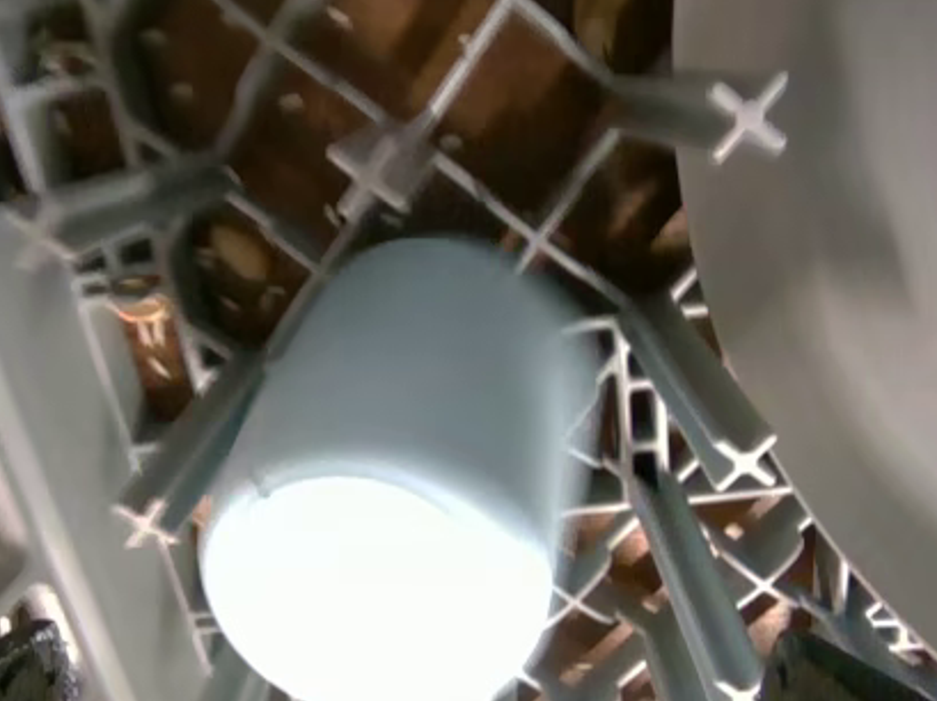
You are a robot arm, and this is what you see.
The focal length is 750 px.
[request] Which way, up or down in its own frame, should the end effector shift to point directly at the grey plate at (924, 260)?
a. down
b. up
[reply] b
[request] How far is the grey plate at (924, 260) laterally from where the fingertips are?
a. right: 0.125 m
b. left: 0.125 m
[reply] a
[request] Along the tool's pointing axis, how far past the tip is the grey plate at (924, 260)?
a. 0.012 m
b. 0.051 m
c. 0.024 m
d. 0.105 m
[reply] d
